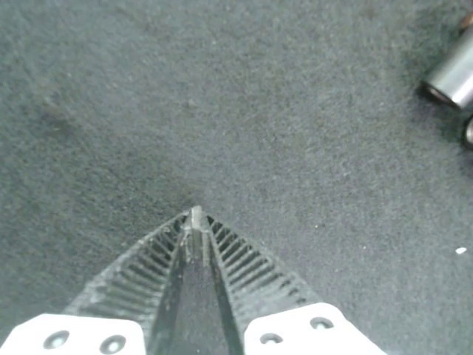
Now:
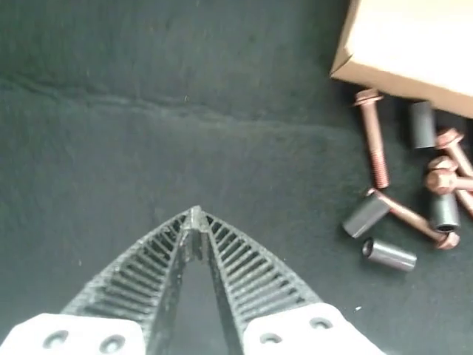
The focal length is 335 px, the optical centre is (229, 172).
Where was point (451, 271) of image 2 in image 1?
out of view
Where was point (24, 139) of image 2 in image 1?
out of view
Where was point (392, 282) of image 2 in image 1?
out of view
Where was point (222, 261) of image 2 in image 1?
on the gripper
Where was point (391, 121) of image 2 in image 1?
out of view
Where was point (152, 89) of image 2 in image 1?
out of view
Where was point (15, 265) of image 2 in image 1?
out of view
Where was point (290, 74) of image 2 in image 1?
out of view
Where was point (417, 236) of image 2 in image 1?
out of view
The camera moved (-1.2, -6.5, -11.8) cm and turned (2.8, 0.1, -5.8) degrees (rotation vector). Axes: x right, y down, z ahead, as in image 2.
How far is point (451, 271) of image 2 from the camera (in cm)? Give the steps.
In image 1: out of view, so can't triangulate
Depth by eye ≈ 24.7 cm
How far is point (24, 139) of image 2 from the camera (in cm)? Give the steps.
In image 1: out of view, so can't triangulate
Depth by eye ≈ 24.0 cm
